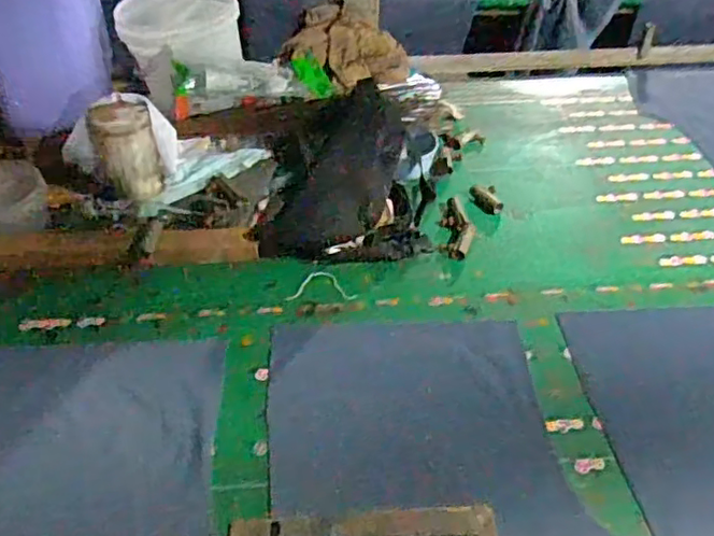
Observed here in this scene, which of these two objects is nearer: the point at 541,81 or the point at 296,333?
the point at 296,333

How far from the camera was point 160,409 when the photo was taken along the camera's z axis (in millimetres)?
747

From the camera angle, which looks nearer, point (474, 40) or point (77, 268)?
point (77, 268)

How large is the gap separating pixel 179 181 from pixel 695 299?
784 mm

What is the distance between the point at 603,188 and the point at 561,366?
42.7cm

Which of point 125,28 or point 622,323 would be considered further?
point 125,28

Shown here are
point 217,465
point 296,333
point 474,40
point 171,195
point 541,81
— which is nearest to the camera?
point 217,465

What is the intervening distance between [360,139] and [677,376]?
1.927 feet

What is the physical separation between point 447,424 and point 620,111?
86.1 centimetres

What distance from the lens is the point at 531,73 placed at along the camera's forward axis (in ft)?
4.930

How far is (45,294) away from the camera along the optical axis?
2.920ft

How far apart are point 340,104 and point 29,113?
0.523 metres

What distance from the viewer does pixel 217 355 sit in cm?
81.6

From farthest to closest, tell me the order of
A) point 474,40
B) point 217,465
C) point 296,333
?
point 474,40, point 296,333, point 217,465

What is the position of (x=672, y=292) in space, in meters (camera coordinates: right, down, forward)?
(0.445, 0.034, 0.916)

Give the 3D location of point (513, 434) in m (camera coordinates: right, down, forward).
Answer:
(0.175, 0.186, 0.729)

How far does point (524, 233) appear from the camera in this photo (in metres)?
1.023

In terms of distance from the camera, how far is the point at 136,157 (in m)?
0.979

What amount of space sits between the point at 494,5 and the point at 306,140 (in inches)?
45.93

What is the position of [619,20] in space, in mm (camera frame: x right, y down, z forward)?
(832, -781, 2055)

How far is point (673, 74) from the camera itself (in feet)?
4.840

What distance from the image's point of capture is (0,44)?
1022 mm

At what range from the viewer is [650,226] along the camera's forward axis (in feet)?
3.340
